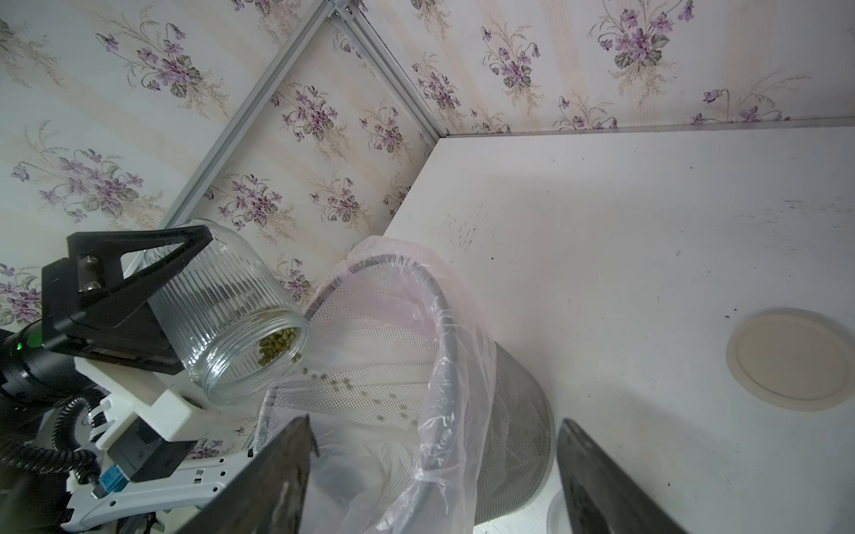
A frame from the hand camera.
<question>So is the wide ribbed jar left of the fingers, or right of them?</question>
<answer>left</answer>
<question>My fingers vs the tan lid: how far apart, left to right? I need it in cm. Positive means right.</question>
<answer>+32.8</answer>
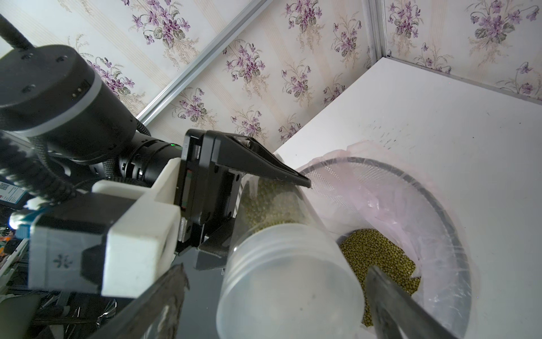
<question>So is the pale pink plastic bag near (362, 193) left of the fingers, or right of them?</question>
<answer>right</answer>
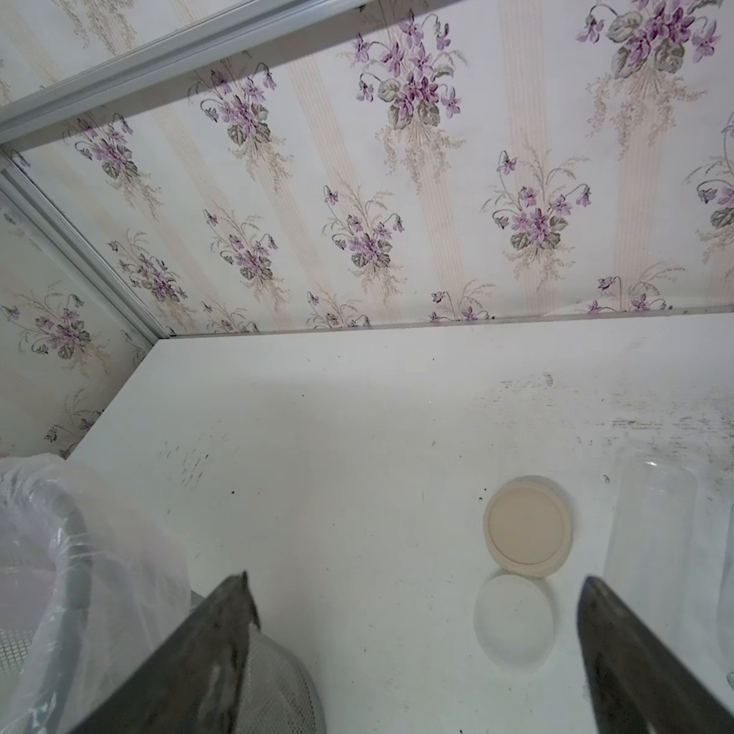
<question>So is the tan lid left of the fingers, or right of them?</question>
<answer>right</answer>
